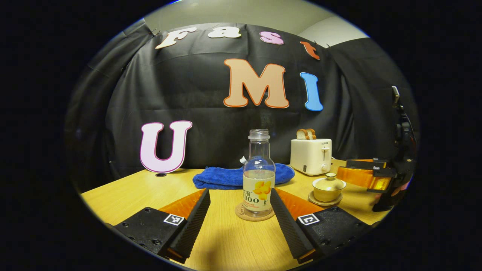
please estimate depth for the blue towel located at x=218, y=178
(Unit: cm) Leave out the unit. 35.8
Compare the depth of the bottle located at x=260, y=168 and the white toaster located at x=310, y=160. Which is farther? white toaster
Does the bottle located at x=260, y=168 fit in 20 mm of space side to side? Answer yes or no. no
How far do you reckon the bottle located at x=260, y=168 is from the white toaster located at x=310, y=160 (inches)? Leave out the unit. 12.5
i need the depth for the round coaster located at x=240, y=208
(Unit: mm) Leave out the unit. 221
